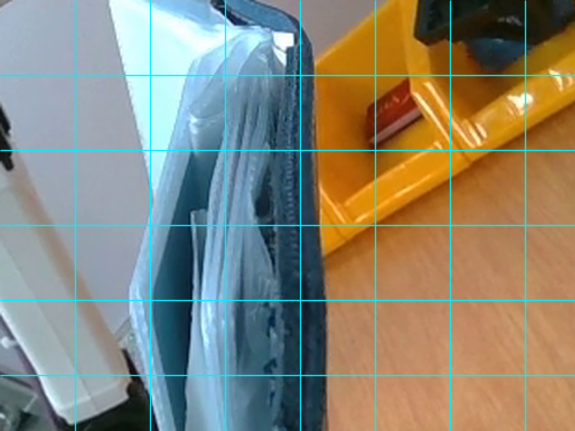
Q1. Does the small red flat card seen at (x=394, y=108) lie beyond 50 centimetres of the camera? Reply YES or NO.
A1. YES

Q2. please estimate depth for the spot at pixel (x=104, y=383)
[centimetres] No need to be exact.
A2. approximately 50 centimetres

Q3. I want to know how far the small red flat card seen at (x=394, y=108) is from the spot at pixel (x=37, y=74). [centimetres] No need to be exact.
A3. approximately 34 centimetres

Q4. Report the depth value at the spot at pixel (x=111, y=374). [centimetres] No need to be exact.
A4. approximately 50 centimetres

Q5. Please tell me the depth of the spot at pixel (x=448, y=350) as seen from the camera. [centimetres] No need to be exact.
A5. approximately 49 centimetres

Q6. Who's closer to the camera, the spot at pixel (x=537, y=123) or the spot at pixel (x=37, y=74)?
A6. the spot at pixel (x=537, y=123)

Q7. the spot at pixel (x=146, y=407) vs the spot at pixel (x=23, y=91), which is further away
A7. the spot at pixel (x=23, y=91)

